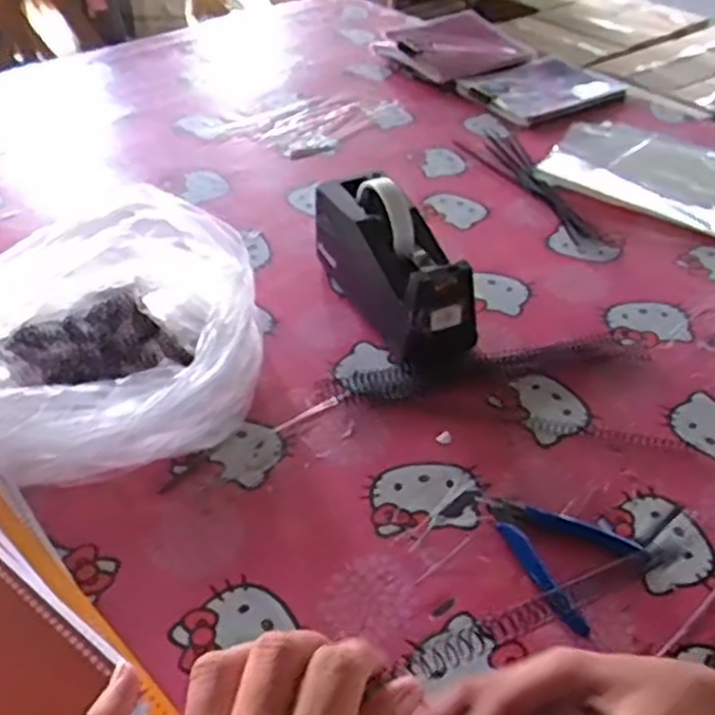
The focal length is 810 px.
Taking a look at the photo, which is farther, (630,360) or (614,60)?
(614,60)

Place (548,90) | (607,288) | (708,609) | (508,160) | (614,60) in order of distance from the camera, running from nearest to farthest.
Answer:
(708,609) → (607,288) → (508,160) → (548,90) → (614,60)

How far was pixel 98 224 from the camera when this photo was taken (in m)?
0.717

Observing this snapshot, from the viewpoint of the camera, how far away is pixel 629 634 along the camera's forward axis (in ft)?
1.752

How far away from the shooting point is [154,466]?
638mm

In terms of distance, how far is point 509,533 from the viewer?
0.586 m

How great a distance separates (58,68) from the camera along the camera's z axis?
1227 millimetres

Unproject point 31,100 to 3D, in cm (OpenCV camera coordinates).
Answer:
(-45.5, -35.8, 113.5)

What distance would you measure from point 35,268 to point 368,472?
1.133ft

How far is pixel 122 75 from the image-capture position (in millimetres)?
1178

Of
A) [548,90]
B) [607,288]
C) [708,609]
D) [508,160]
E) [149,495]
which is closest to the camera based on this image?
[708,609]

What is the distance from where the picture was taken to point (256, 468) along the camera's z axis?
635mm

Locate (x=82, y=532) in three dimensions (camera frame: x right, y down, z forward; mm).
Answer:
(-197, 125, 587)

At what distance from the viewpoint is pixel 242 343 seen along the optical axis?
690 millimetres

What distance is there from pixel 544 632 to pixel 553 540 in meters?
0.070

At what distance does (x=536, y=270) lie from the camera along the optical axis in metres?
0.852

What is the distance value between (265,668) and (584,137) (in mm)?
1003

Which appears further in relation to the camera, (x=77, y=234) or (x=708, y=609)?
(x=77, y=234)

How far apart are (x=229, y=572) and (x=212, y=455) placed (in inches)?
4.36

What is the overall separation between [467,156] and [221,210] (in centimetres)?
33.2

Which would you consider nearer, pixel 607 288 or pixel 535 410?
pixel 535 410

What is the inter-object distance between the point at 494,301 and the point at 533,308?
0.041 metres

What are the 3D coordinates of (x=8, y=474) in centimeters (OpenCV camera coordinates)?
(-25.8, 8.6, 60.8)
